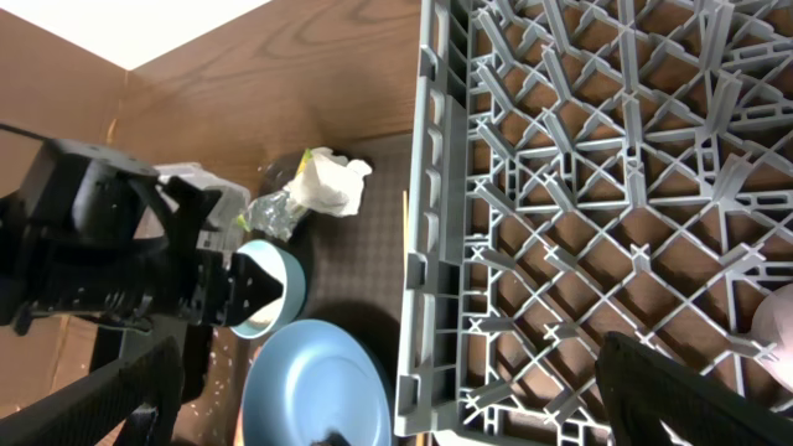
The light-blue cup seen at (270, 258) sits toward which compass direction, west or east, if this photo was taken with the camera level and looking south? East.
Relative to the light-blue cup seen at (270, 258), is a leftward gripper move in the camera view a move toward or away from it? Toward.
